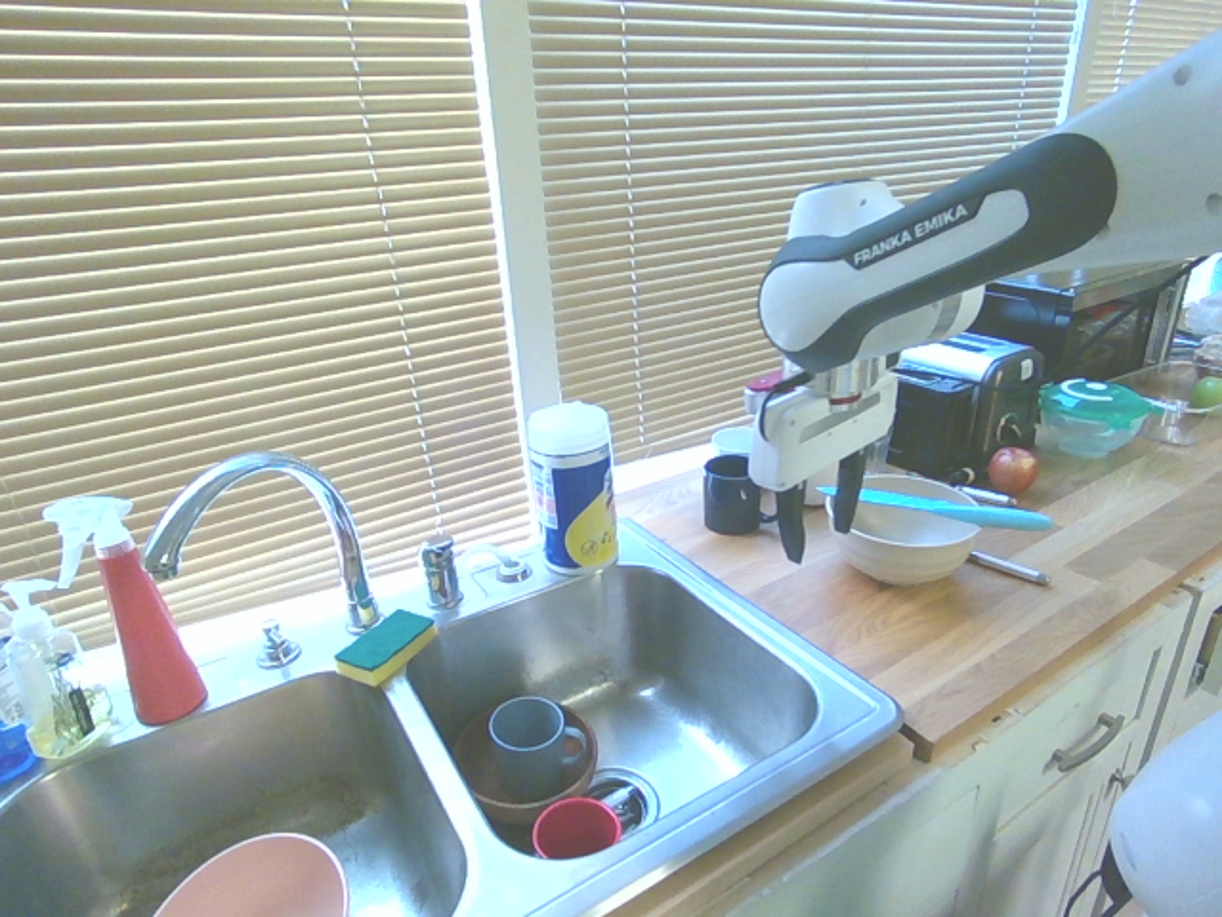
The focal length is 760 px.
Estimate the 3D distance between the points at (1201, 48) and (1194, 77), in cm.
1.9
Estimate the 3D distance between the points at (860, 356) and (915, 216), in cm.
13.1
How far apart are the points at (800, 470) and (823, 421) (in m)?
0.053
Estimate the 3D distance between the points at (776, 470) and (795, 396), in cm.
7.1
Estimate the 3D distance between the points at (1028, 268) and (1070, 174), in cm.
5.6
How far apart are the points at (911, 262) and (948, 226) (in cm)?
3.1
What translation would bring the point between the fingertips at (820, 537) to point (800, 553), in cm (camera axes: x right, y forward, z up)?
-3.0, -3.9, -1.1
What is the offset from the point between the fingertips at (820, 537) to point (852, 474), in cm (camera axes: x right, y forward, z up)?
3.2, -0.6, 6.5
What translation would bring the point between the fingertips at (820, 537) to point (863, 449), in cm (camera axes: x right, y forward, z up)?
4.4, -0.5, 9.1
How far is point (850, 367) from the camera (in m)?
0.675
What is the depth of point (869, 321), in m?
0.516
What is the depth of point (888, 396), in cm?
77.2
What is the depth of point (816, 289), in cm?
53.3
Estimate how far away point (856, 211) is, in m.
0.622
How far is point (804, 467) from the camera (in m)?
0.700
